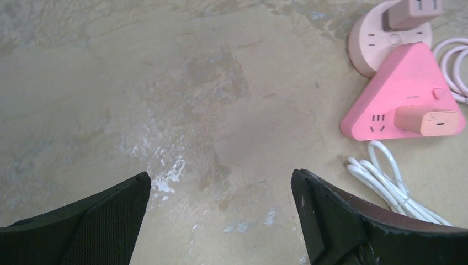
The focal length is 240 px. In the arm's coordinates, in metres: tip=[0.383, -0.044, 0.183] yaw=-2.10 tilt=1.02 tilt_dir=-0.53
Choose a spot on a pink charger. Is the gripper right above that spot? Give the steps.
Pink charger: pixel (405, 107)
Where the gripper would land: (230, 176)
Offset right in the picture ≈ 0.210 m
Offset up in the picture ≈ 0.081 m
Picture right, in the arm's axes = (cos(yaw), sin(yaw)) = (cos(-2.10), sin(-2.10)) = (-0.505, -0.863)
Picture up, in the arm's axes = (-sin(yaw), cos(yaw)) = (0.863, -0.505)
Move = offset right × picture right + offset up × picture up = 0.210 × (-0.505, -0.863) + 0.081 × (0.863, -0.505) = (-0.036, -0.222) m
Target = tip + move = (0.383, -0.044) + (-0.036, -0.222) = (0.347, -0.266) m
Length of the move = √((-0.036)² + (-0.222)²) = 0.225 m
Lined up (within 0.02 m)? 0.225 ≥ 0.02, so no
